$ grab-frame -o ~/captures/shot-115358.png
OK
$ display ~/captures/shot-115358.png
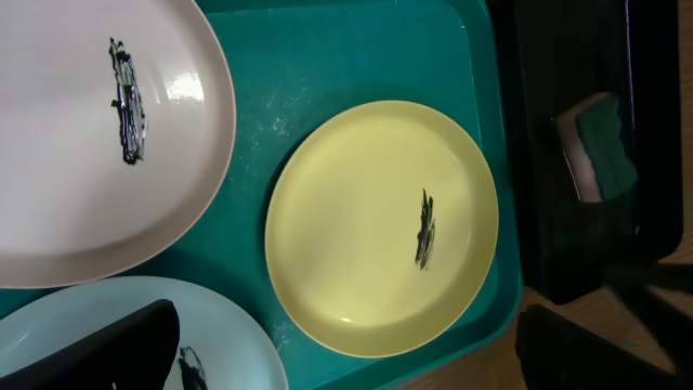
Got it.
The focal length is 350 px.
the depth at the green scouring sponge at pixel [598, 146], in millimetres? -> about 307 mm
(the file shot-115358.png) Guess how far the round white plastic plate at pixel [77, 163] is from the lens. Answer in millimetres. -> about 194 mm
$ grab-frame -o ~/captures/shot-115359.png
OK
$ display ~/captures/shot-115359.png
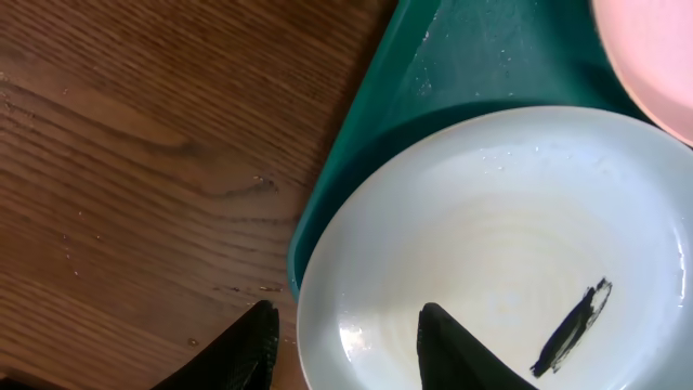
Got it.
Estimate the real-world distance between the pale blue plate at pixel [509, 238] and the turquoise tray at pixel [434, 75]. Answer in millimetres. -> about 78 mm
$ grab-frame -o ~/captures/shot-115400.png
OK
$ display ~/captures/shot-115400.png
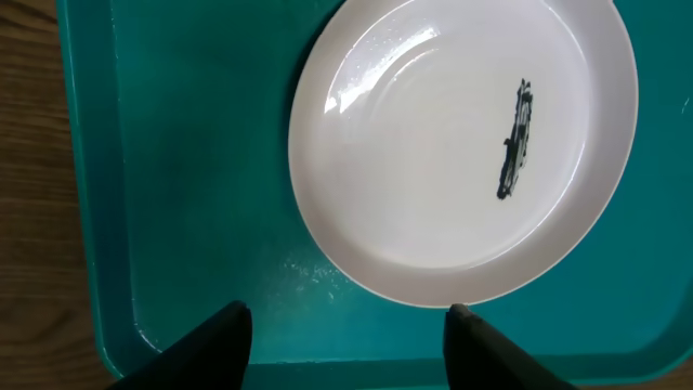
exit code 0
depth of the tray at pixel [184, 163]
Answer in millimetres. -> about 178 mm
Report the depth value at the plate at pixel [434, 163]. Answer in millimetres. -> about 194 mm
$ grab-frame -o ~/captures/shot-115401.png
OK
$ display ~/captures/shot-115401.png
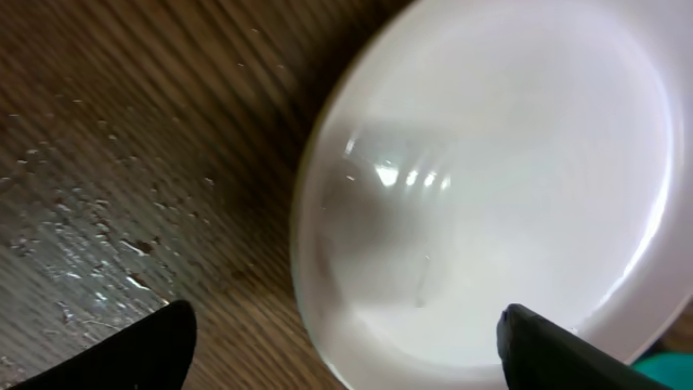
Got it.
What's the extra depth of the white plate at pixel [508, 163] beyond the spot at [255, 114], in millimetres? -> about 30 mm
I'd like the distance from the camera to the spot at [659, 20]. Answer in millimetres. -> about 123 mm
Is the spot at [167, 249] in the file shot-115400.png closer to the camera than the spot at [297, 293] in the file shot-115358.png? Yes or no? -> yes
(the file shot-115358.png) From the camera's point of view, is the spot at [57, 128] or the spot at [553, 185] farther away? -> the spot at [553, 185]
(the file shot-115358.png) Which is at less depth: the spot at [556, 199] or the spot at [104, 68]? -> the spot at [104, 68]
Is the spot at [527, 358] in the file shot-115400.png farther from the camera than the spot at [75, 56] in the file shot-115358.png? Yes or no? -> no
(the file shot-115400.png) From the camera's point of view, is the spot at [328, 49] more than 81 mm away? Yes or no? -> yes
